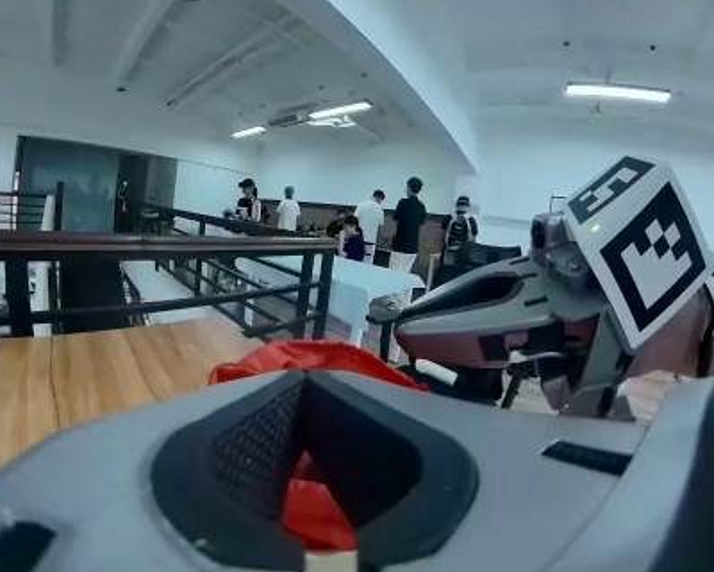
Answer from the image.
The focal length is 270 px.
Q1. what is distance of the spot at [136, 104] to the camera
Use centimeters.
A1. 376.7

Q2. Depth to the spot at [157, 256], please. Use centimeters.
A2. 69.5

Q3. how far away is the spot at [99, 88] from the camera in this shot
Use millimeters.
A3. 2956

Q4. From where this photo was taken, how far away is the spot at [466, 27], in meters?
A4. 2.265

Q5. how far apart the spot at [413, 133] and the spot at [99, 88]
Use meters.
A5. 6.629

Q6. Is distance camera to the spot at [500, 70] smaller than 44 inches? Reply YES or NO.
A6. NO

